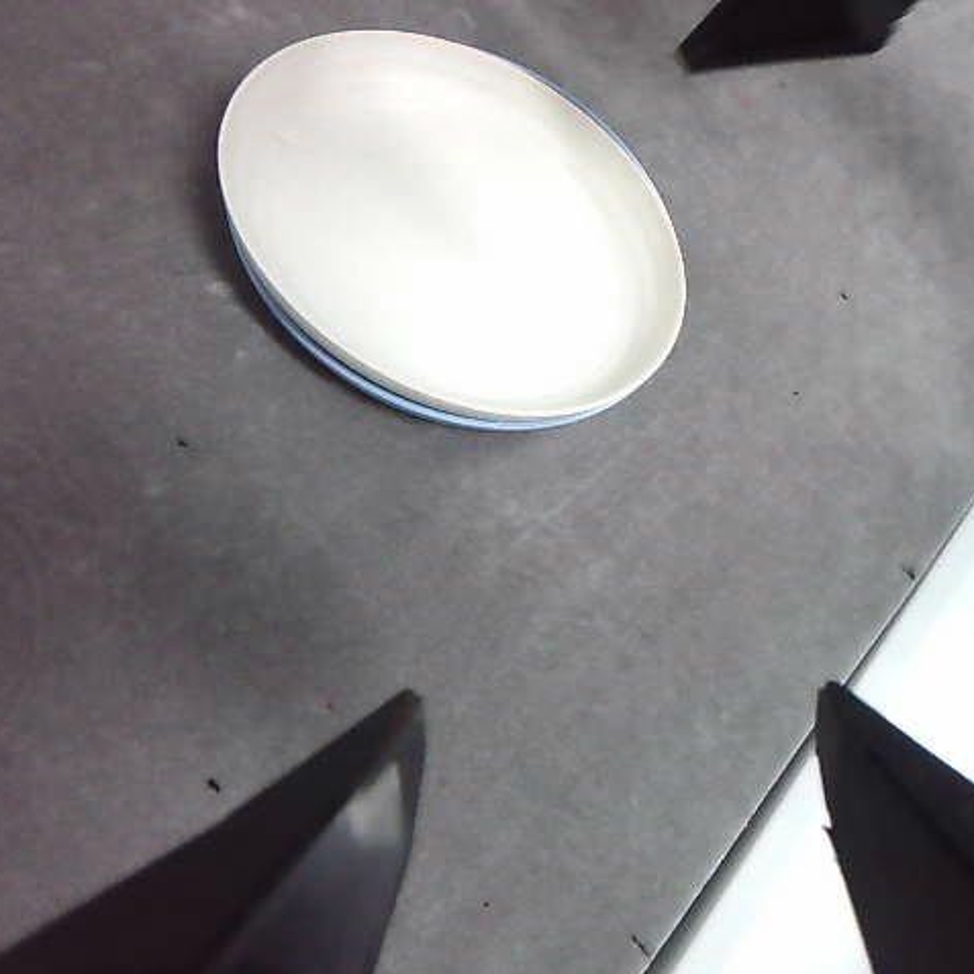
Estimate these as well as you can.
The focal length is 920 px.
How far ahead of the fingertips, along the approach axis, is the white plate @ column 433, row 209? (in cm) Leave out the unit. 33.6
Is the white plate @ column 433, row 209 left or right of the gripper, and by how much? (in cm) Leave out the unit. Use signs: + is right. -8.7
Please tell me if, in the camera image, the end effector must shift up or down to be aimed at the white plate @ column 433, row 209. up
